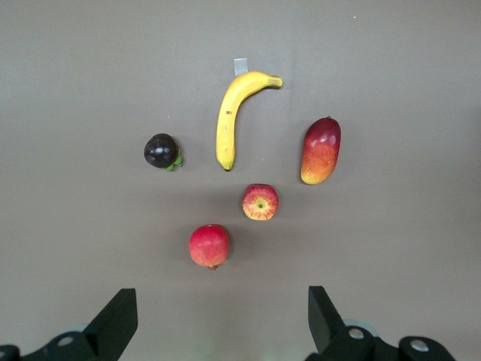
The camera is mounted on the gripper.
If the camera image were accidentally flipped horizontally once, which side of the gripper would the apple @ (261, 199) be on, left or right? Left.
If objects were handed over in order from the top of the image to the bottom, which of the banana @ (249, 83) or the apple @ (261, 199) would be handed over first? The banana.
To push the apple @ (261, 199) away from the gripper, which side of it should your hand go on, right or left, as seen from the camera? Left.
